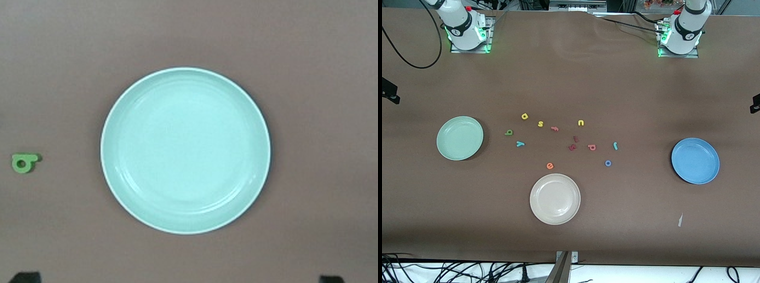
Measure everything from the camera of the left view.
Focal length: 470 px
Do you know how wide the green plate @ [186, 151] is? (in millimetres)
199
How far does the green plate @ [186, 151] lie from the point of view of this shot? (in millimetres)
566
